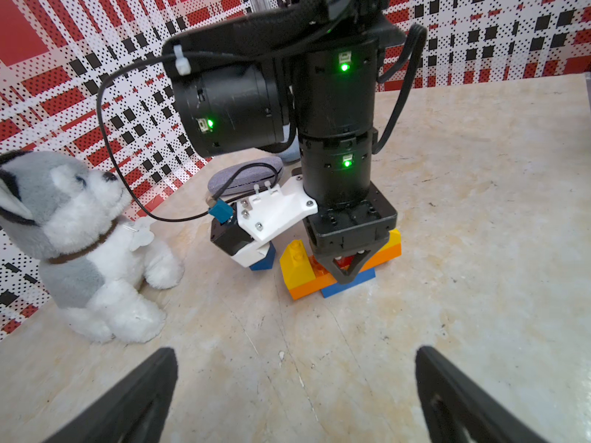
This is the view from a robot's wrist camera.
For this image, is the orange crossbar seen at column 308, row 287 less than 40cm away from the camera? (Y/N)
Answer:
Y
Please identify which of the spot at pixel column 436, row 52 and the sloped yellow brick seen at column 295, row 263 is nearest the camera. Reply in plain English.
Answer:
The sloped yellow brick seen at column 295, row 263, it seems.
In this picture, how far from the camera is the blue base brick seen at column 358, row 280, in centimeters? Reply in plain English.
Answer:
It's 28.4cm away.
Under 20cm from the camera, the spot at pixel column 191, row 192? (Y/N)
Answer:
N
Depth-wise, how much farther is the spot at pixel column 6, row 245 than the spot at pixel column 50, row 404, in centimeters? Reply in plain English.
Answer:
Around 12.5cm, I think.
Report the point-to-point distance between the orange crossbar seen at column 308, row 287 and the sloped yellow brick seen at column 295, row 263. Answer in centimeters. Reply in plain English.
Answer:
3.2cm or so.
